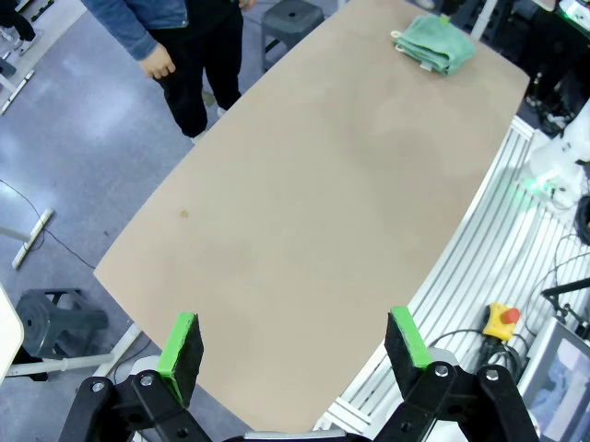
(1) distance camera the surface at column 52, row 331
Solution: 1177 mm
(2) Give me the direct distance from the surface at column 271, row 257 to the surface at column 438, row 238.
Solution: 355 mm
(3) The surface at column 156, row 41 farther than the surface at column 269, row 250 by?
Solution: 143 mm
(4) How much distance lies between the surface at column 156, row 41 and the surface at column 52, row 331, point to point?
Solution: 1279 mm
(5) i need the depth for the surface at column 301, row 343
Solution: 632 mm
